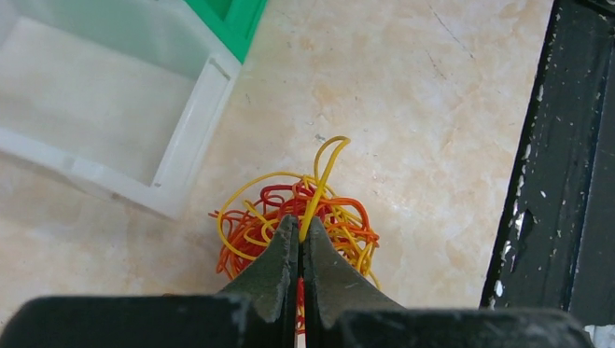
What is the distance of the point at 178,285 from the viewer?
27.3 centimetres

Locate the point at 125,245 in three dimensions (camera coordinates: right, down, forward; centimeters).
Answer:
(-12.5, 4.9, 27.2)

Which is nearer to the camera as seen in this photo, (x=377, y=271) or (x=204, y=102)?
(x=204, y=102)

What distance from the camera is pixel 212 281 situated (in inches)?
10.93

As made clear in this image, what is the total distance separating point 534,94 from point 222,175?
29.9 centimetres

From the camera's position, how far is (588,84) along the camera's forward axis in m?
0.390

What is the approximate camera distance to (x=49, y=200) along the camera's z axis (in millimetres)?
270

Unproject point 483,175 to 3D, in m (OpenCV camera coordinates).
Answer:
(0.149, 0.002, 0.343)

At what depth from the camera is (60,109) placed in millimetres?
285

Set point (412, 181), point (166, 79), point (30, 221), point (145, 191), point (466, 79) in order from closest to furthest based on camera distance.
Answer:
point (145, 191)
point (30, 221)
point (166, 79)
point (412, 181)
point (466, 79)

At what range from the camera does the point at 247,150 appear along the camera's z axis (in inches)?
12.11

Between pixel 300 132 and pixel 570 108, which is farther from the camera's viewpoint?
pixel 570 108

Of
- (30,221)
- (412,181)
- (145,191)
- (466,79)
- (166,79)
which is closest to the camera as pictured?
(145,191)

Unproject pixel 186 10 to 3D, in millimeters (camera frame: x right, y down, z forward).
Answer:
(-75, -101, 247)

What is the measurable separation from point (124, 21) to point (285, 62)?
0.406 feet

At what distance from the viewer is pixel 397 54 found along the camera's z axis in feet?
1.174

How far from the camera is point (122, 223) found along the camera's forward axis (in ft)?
0.904

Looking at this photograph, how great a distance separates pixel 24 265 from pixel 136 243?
0.229ft

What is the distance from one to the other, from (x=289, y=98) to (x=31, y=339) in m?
0.304

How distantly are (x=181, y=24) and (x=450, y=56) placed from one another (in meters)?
0.240

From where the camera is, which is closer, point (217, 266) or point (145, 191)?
point (145, 191)

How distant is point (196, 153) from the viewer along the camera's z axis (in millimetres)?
268

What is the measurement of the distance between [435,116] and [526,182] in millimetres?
98
